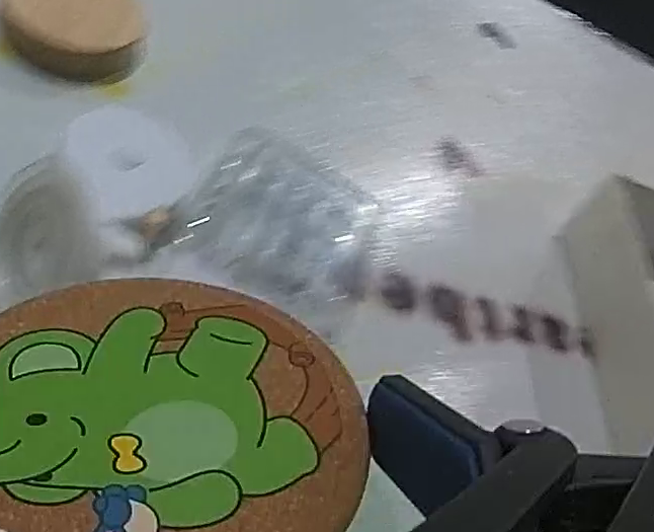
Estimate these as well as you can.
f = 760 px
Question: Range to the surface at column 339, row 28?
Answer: 42.5 cm.

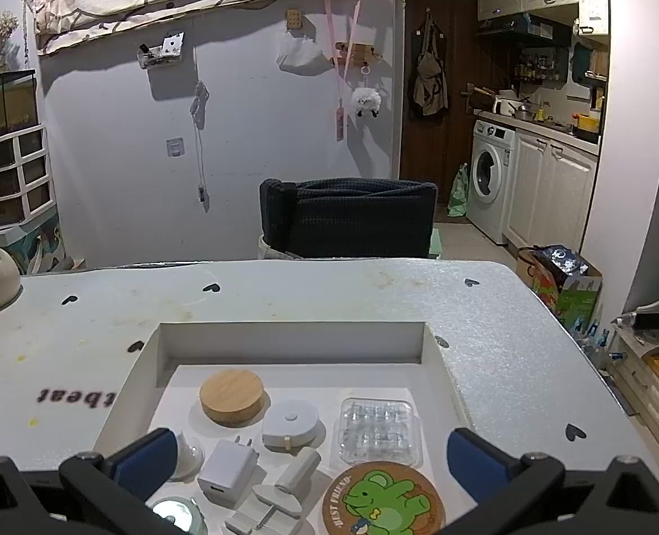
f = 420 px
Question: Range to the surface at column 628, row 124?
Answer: 135.5 cm.

